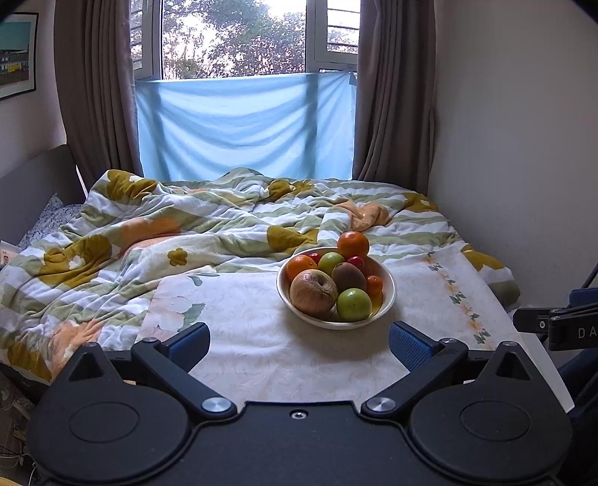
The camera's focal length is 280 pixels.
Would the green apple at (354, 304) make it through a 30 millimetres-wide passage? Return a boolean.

False

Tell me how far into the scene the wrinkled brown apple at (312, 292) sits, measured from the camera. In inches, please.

15.1 inches.

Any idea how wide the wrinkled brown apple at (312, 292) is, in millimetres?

69 millimetres.

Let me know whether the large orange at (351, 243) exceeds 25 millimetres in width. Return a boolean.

True

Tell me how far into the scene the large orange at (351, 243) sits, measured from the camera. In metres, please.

0.476 metres.

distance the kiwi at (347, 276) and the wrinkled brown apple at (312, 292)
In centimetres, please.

7.5 centimetres.

